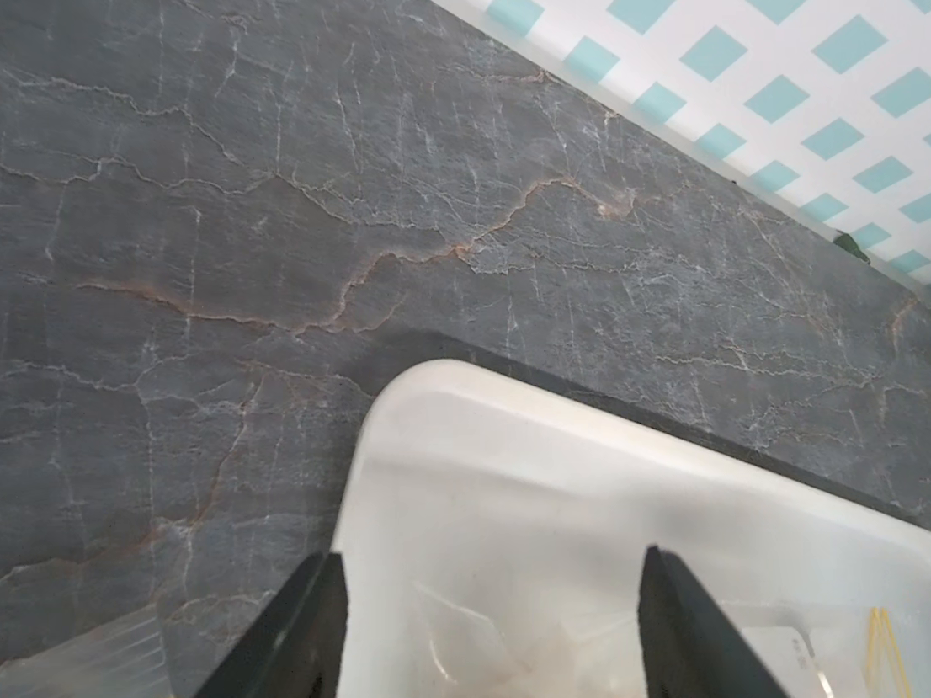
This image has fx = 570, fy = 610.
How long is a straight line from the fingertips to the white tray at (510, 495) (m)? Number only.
0.128

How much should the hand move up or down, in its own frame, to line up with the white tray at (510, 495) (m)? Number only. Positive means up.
-0.084

